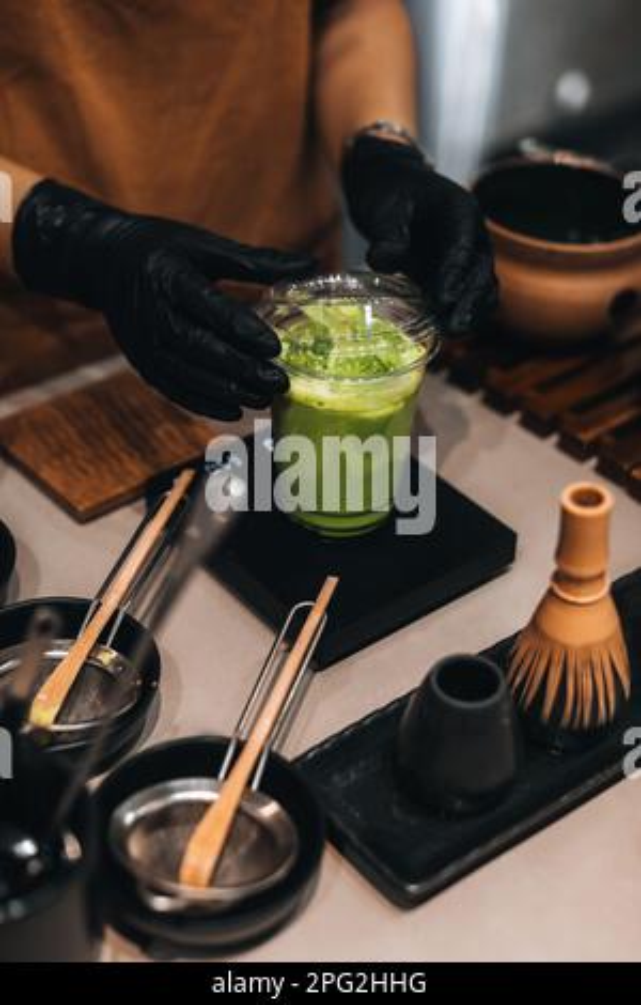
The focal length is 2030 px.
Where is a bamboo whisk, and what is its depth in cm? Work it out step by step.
Position in the image: (575, 627)
Endpoints: (565, 728), (588, 484)
Apparent size = sqrt((588 - 565)**2 + (728 - 484)**2) = 245 px
Physical size ~ 11.1 cm
Distance from the camera = focal length * physical size / apparent size = 2030 * 11.1 / 245 = 92.0 cm
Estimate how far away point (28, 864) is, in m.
0.863
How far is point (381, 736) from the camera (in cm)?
95.3
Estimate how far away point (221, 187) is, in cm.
124.3
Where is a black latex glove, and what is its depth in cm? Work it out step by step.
Position in the image: (159, 294)
Endpoints: (20, 206), (285, 377)
Apparent size = sqrt((285 - 20)**2 + (377 - 206)**2) = 315 px
Physical size ~ 16.2 cm
Distance from the camera = focal length * physical size / apparent size = 2030 * 16.2 / 315 = 104.4 cm
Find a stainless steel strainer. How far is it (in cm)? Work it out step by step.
Position in the image: (189, 798)
Endpoints: (157, 909), (323, 619)
Apparent size = sqrt((323 - 157)**2 + (909 - 619)**2) = 334 px
Physical size ~ 14.5 cm
Distance from the camera = focal length * physical size / apparent size = 2030 * 14.5 / 334 = 88.1 cm
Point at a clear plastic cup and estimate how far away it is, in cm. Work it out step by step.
Position in the image: (347, 394)
Endpoints: (334, 535), (357, 274)
Apparent size = sqrt((357 - 334)**2 + (535 - 274)**2) = 262 px
Physical size ~ 13.2 cm
Distance from the camera = focal length * physical size / apparent size = 2030 * 13.2 / 262 = 102.3 cm
